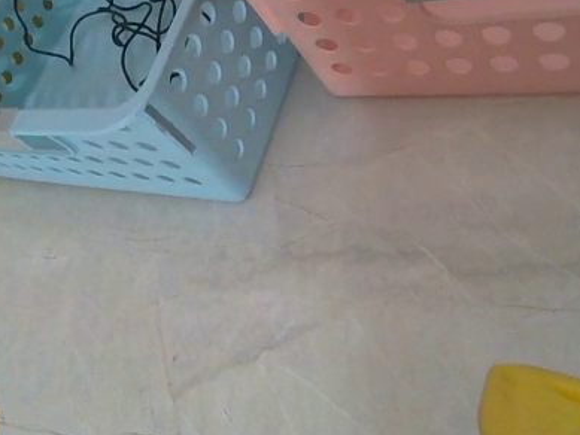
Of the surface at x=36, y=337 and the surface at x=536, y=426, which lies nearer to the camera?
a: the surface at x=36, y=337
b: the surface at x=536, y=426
b: the surface at x=536, y=426
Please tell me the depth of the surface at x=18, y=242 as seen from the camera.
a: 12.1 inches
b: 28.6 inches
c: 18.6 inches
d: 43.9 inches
a: 12.1 inches
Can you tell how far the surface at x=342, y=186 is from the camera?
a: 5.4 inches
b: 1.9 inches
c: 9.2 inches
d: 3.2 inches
c: 9.2 inches
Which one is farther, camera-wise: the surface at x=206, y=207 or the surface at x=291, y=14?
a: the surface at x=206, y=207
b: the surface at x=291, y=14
a: the surface at x=206, y=207
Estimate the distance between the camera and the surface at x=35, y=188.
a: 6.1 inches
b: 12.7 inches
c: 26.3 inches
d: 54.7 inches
b: 12.7 inches
